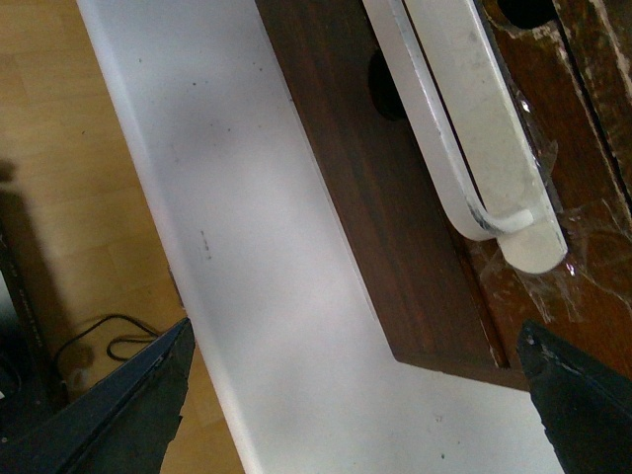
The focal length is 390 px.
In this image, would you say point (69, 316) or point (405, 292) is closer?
point (405, 292)

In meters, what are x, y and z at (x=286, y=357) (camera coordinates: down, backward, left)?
(0.084, -0.283, 0.021)

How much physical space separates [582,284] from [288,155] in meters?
0.217

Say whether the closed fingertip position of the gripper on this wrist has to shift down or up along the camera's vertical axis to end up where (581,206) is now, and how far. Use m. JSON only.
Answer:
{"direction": "up", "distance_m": 0.036}

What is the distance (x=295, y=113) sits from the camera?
318 millimetres

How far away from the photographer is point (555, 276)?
165 millimetres

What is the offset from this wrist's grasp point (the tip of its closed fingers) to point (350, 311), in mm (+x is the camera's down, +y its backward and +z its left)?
(32, -207, -19)

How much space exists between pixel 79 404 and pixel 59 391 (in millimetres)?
922

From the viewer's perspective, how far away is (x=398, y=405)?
12.26 inches

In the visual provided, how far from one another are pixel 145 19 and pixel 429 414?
376 millimetres

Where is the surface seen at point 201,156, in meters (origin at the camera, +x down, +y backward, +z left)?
(-0.062, -0.283, 0.082)

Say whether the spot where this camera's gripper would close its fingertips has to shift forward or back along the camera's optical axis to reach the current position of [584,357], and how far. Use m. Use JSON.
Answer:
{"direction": "back", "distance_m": 0.017}

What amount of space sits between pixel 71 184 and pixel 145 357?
1.036 meters

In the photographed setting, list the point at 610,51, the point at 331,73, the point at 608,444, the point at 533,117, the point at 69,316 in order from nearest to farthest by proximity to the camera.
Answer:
1. the point at 608,444
2. the point at 610,51
3. the point at 533,117
4. the point at 331,73
5. the point at 69,316

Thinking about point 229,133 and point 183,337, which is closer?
point 183,337

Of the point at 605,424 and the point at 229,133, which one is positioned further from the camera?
the point at 229,133

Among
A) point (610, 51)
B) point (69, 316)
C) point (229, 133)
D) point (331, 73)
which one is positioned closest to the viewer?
point (610, 51)

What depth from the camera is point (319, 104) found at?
0.279 m

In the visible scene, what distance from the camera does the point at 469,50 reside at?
159mm

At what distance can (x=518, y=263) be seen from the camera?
0.174 meters

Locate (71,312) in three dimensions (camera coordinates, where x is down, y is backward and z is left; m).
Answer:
(0.163, -0.894, 0.561)

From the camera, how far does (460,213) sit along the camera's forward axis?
153 mm

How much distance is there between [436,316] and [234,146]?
0.611 ft

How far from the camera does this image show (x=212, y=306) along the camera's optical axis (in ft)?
0.882

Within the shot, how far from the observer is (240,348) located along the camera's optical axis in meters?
0.271

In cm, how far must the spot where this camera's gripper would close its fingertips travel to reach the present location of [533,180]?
10.6

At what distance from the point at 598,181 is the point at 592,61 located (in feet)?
0.133
